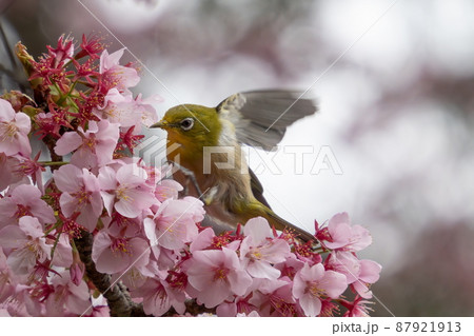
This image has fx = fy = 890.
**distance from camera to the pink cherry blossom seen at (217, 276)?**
0.336 metres.

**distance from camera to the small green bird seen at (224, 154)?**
0.425 metres.

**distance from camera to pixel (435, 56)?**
0.537 metres.

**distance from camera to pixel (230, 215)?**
0.416 metres.

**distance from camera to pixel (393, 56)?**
0.511 metres.

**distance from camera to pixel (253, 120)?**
0.420 metres.

